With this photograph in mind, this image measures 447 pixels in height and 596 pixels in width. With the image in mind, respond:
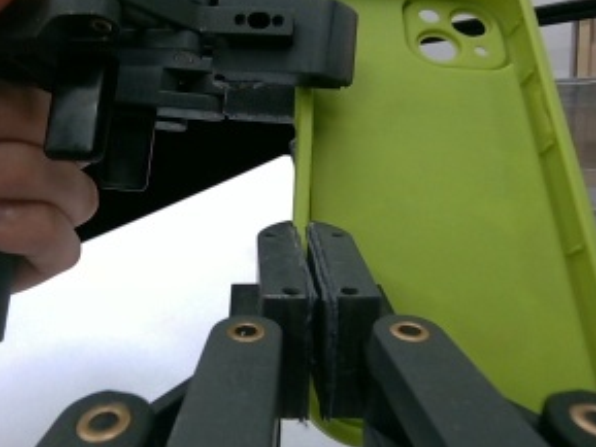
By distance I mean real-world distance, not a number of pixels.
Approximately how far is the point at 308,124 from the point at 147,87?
0.195ft

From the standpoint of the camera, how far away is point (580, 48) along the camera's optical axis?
4.082 feet

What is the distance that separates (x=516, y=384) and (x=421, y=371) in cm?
8.8

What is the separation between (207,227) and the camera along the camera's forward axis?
47.2cm

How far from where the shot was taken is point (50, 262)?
152 mm

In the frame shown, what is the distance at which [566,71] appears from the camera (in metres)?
1.29

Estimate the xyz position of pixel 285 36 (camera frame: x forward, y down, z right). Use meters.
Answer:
(0.121, -0.050, -0.004)

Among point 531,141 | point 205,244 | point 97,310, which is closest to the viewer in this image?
point 531,141

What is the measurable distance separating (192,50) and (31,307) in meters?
0.35

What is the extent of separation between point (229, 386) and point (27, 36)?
4.26 inches

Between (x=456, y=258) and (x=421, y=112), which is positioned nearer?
(x=456, y=258)

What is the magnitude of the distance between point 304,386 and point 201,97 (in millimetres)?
112

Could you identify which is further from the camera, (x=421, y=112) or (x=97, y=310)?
(x=97, y=310)

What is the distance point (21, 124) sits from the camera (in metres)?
0.13

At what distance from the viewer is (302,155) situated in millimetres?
149

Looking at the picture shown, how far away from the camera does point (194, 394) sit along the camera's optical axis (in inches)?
2.20

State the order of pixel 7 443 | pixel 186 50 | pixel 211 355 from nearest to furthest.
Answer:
pixel 211 355 < pixel 186 50 < pixel 7 443

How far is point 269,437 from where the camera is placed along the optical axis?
0.164 feet

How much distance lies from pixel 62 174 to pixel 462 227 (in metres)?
0.14

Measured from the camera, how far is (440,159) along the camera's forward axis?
0.571 feet

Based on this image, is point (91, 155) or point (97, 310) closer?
point (91, 155)

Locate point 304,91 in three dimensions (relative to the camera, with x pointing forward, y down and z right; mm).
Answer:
(150, -44, 2)

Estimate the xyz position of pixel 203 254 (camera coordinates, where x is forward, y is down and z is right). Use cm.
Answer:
(41.3, 2.9, -8.9)
